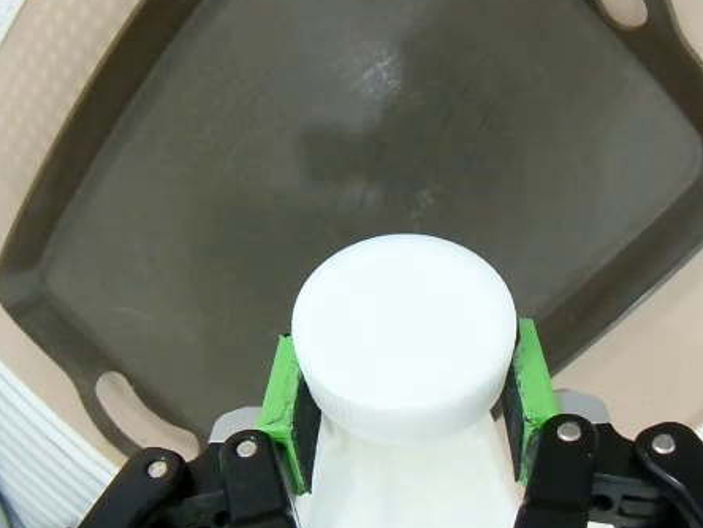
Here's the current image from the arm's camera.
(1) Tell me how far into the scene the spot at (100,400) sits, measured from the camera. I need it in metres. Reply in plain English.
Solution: Seen from the camera, the spot at (100,400) lies at a depth of 0.360 m.
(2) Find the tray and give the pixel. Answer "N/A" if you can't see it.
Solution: (369,76)
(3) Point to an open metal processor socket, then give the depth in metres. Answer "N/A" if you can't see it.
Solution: N/A
